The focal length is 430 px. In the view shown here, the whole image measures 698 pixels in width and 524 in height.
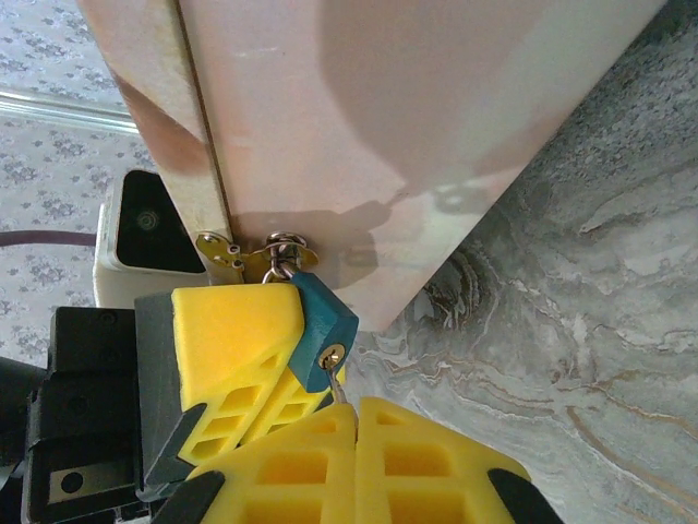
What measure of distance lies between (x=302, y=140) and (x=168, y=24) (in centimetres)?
3.3

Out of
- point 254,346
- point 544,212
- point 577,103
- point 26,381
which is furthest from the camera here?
point 26,381

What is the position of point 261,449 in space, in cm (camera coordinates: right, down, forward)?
(-1.5, 3.1, 7.1)

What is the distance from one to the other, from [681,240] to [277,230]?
0.110 m

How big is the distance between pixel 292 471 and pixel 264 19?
0.240 feet

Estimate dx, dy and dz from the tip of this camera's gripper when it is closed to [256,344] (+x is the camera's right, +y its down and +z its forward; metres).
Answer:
(-0.025, -0.014, 0.018)

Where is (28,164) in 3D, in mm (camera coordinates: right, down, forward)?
(-560, -171, 733)

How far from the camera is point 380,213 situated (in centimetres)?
11.7

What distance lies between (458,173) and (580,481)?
0.362ft

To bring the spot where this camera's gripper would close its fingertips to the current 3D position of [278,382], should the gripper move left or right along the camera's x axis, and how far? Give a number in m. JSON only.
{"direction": "left", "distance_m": 0.022}

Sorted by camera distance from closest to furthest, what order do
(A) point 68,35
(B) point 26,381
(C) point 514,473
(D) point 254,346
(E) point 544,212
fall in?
(C) point 514,473, (D) point 254,346, (E) point 544,212, (B) point 26,381, (A) point 68,35

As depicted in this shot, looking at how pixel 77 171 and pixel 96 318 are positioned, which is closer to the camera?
pixel 96 318

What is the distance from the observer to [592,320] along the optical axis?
137 mm

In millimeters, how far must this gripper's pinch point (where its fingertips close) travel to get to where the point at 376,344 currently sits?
204

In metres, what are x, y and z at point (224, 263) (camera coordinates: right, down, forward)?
(-0.039, 0.000, 0.131)

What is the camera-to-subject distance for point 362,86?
7.6 centimetres

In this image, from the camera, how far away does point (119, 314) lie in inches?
6.16

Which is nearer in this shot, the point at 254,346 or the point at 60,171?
the point at 254,346

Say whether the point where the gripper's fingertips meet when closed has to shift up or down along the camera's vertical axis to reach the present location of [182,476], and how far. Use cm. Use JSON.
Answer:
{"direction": "down", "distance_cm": 3.0}

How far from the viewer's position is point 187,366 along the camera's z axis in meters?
0.111

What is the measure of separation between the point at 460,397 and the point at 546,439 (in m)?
0.053

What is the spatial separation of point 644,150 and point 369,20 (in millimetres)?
103

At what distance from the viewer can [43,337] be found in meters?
0.677

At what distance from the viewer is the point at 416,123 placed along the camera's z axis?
3.38 inches

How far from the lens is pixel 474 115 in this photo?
84mm

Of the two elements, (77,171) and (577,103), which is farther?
(77,171)

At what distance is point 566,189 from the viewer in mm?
150
